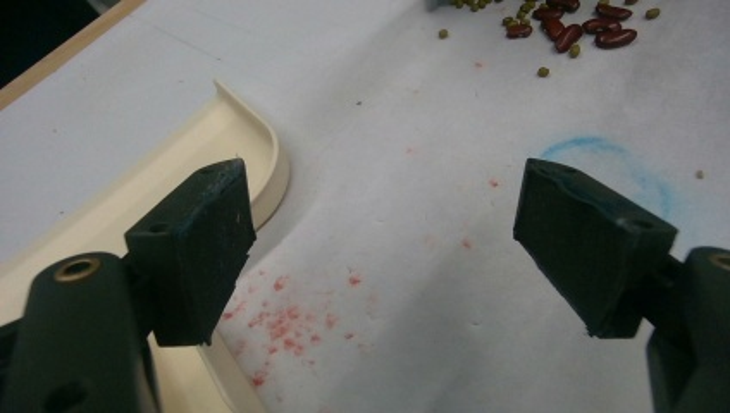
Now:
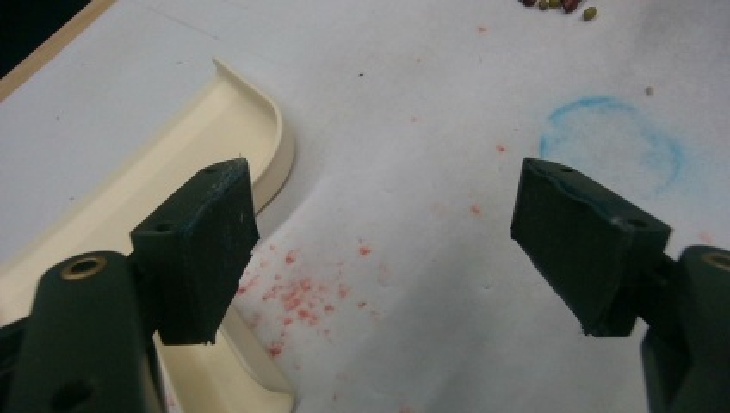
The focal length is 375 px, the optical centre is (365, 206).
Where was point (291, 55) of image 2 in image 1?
[291, 81]
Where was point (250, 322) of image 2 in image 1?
[234, 350]
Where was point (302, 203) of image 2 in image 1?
[294, 229]
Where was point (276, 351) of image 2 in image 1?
[259, 381]
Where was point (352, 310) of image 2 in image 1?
[338, 341]
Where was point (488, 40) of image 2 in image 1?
[484, 76]
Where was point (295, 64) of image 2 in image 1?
[294, 89]
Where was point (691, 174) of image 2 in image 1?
[679, 218]
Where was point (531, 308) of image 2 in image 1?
[519, 348]
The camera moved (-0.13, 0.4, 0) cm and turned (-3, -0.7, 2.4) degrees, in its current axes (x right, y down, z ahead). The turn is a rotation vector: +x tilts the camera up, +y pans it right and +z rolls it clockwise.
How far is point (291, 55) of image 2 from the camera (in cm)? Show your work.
Match in image 1: (291, 81)
Lens distortion: small
Without the rotation = (291, 81) rotated by (3, 0.7, -2.4) degrees = (289, 62)
Disparity in y = 62 - 55 = 7 px, too small to triangulate
Depth by eye ≈ 21.8 cm
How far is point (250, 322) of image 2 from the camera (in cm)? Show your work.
Match in image 1: (234, 350)
Lens distortion: small
Without the rotation = (234, 350) rotated by (3, 0.7, -2.4) degrees = (247, 332)
Disparity in y = 332 - 322 = 10 px
Pixels from centre = 332 - 206 = 126 px
Depth = (focal length * move down - pixels from centre * move ahead) / disparity = (375 * 0.4 - 126 * 0) / 10 = (150 - 0) / 10 = 150 / 10 = 15.0 cm
